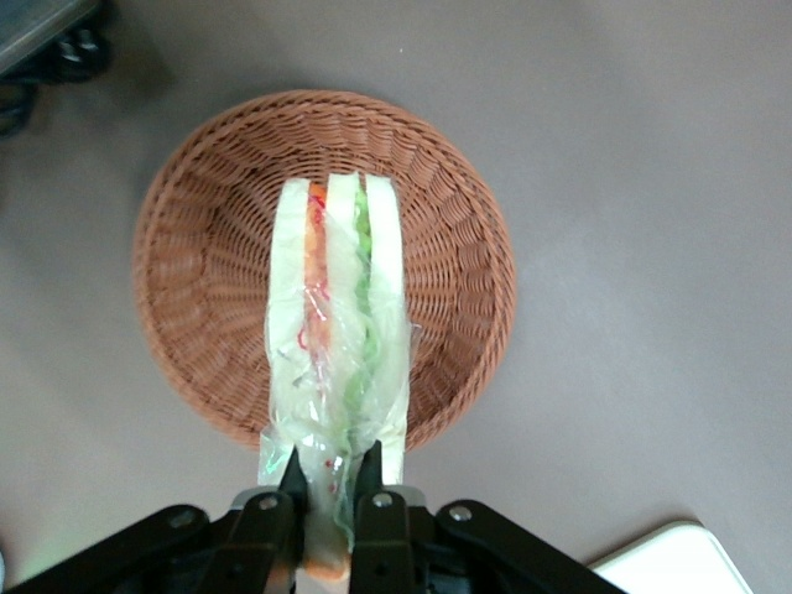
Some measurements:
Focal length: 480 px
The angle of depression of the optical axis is 76°.
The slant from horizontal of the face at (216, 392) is 54°.
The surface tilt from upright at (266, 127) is 28°.
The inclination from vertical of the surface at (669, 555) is 89°.
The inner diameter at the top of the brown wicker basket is 269 mm.
